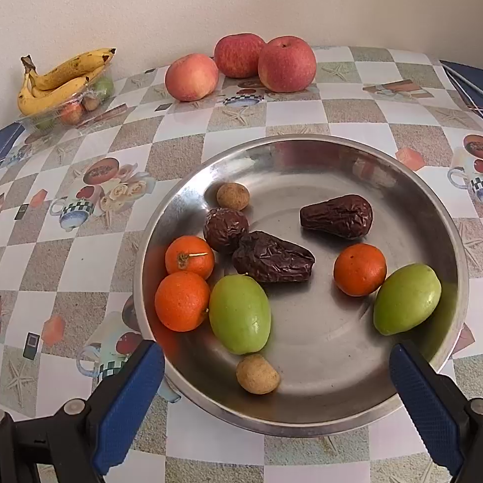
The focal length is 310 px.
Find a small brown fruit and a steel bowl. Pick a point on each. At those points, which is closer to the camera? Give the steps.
Small brown fruit: pixel (233, 195), depth ≈ 24.2 cm
Steel bowl: pixel (327, 350), depth ≈ 19.6 cm
Comparison: 19.6 < 24.2
Answer: steel bowl
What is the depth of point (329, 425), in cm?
14.3
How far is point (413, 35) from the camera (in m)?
0.386
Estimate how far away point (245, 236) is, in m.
0.210
